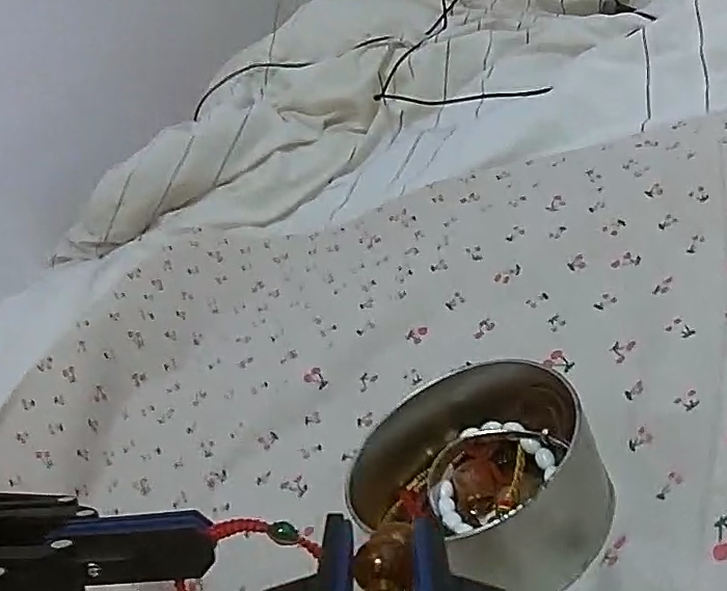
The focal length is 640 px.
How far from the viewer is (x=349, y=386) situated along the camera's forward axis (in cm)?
39.2

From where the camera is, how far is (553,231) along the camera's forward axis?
0.40 metres

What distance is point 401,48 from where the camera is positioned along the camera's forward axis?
0.84 metres

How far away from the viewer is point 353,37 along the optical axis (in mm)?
888

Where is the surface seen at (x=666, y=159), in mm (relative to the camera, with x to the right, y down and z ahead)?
(197, -95, 382)

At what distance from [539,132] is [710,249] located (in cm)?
28.2

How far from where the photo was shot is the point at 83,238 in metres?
0.83

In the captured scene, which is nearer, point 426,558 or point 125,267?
point 426,558

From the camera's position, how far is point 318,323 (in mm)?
484

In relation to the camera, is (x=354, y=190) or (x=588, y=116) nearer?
(x=588, y=116)

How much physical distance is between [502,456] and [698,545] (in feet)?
0.33

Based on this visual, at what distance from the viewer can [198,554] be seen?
191 millimetres

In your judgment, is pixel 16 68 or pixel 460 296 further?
pixel 16 68

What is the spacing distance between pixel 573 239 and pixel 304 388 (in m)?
0.19

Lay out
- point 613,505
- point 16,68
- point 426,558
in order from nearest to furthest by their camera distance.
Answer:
point 426,558, point 613,505, point 16,68

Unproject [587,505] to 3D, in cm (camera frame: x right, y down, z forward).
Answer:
(7.9, 7.3, 20.7)

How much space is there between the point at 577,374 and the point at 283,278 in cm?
40.2

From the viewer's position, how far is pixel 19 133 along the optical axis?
86.5cm

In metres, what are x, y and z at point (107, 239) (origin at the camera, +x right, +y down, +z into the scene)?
(-0.347, -0.083, 0.822)

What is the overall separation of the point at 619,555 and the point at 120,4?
115.0cm

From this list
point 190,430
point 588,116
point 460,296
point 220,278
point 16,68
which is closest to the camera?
point 460,296

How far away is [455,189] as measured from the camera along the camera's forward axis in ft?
1.81

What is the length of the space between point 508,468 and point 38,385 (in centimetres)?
44.1
